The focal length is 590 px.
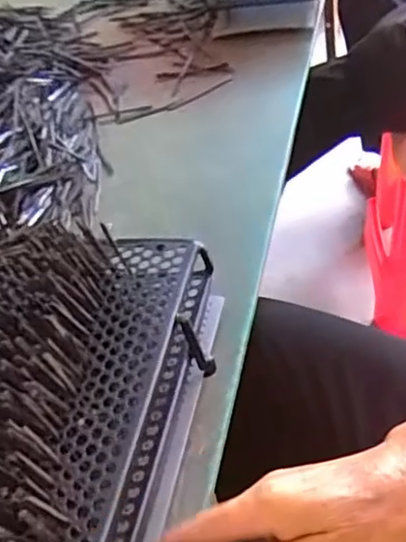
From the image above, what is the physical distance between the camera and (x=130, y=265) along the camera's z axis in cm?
48.3

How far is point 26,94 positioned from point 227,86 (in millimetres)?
249

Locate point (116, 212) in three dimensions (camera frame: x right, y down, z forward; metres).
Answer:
(-0.089, -0.057, 0.674)

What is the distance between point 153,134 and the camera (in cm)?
80.3

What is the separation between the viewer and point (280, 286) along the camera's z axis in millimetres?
1405

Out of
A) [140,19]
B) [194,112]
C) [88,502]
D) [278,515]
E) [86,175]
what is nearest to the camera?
[278,515]

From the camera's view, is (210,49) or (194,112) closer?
(194,112)

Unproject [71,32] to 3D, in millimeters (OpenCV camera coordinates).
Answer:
(-194, -355, 1036)

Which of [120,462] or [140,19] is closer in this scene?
[120,462]

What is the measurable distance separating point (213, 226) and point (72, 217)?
0.529 ft

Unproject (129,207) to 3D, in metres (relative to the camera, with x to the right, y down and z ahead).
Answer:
(-0.076, -0.063, 0.680)

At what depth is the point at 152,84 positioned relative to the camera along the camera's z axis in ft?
2.859

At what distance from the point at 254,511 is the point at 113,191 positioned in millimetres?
506

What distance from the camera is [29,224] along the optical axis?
670 mm

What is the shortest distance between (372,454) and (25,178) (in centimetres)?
55.2

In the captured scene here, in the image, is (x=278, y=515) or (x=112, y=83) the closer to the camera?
(x=278, y=515)

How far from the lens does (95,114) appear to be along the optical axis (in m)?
0.831

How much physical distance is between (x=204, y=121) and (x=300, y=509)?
2.017ft

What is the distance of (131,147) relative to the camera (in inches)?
30.88

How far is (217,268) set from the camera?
22.35 inches

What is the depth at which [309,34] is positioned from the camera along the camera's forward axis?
2.901 ft

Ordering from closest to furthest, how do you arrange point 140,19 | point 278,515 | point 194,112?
point 278,515 < point 194,112 < point 140,19

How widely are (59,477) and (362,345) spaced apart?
11.95 inches
